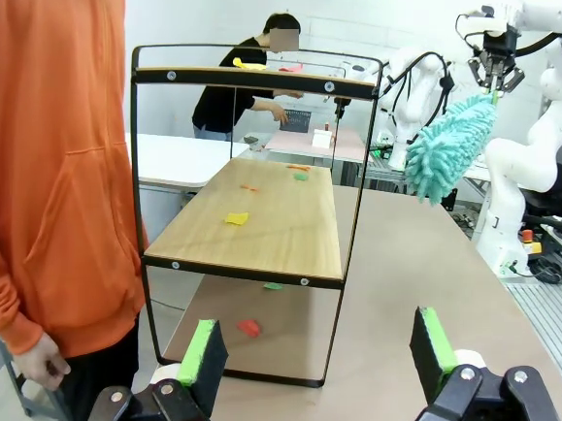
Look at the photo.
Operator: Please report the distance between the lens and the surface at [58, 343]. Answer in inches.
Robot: Around 18.0 in
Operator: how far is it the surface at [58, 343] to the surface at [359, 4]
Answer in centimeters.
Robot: Around 361.3 cm
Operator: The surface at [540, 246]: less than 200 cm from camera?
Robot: Yes
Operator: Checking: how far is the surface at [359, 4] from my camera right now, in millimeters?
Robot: Around 3030 mm
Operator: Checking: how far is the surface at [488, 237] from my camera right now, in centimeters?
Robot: Around 90.2 cm
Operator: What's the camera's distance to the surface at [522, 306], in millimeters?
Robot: Around 758 mm
